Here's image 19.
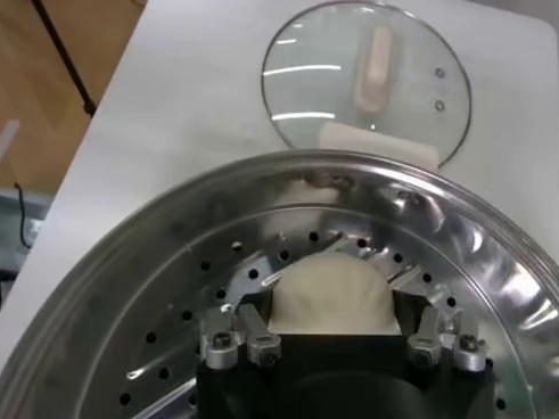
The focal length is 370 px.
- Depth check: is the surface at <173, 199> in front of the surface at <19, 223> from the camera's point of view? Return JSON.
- {"answer": true}
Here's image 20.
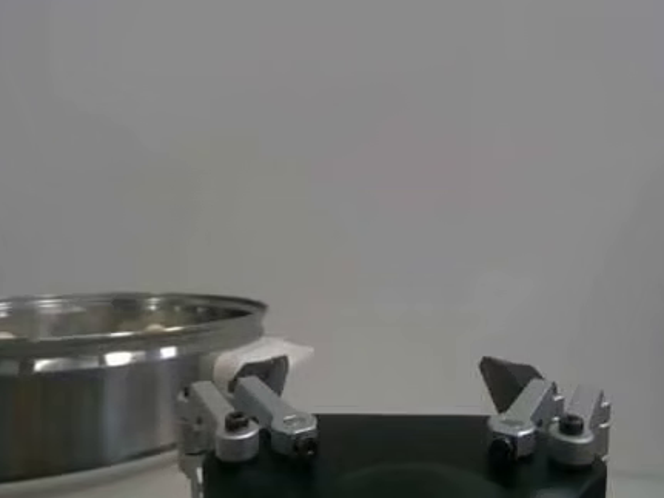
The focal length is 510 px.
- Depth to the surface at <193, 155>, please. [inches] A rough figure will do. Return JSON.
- {"answer_in": 28}
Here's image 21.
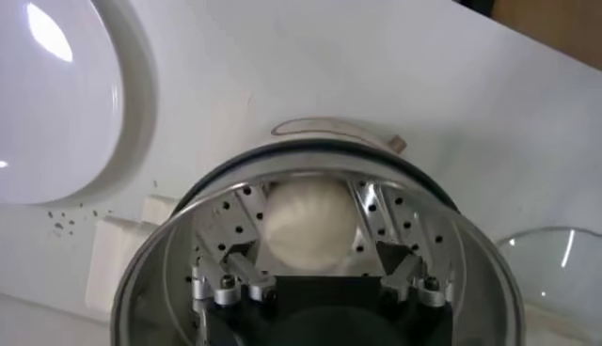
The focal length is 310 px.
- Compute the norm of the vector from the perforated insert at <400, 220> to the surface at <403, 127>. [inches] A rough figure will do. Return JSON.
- {"answer_in": 6}
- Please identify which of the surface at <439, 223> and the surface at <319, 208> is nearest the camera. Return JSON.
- {"answer": "surface at <319, 208>"}
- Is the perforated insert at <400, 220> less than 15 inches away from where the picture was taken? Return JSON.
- {"answer": true}
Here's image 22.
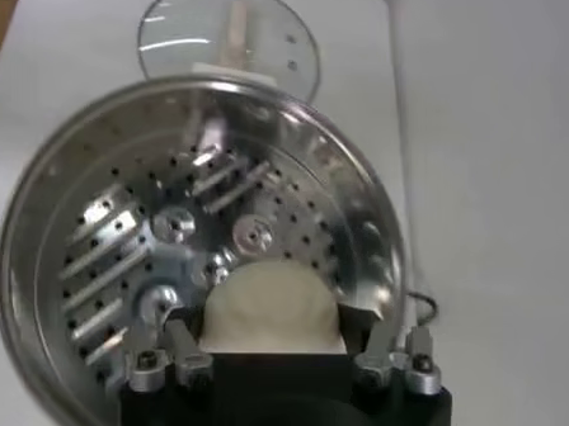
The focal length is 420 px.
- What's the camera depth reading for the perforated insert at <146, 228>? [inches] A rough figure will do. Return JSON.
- {"answer_in": 15}
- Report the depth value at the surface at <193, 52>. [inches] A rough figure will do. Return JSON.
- {"answer_in": 24}
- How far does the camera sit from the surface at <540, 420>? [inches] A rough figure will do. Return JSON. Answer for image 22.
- {"answer_in": 21}
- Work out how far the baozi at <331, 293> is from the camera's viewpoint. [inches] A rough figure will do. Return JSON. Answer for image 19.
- {"answer_in": 9}
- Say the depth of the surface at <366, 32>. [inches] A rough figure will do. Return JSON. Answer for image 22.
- {"answer_in": 29}
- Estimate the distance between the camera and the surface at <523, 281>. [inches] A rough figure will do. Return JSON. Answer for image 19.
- {"answer_in": 8}
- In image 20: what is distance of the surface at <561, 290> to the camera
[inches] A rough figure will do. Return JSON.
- {"answer_in": 23}
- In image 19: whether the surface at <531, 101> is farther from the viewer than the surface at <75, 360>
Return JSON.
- {"answer": true}
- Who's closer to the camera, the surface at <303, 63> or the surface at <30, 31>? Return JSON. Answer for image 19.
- {"answer": "surface at <303, 63>"}
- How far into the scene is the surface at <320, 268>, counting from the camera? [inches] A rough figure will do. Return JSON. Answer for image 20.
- {"answer_in": 26}
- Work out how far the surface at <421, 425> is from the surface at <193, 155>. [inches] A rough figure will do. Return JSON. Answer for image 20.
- {"answer_in": 25}
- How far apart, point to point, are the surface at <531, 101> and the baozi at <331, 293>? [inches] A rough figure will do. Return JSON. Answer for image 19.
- {"answer_in": 18}
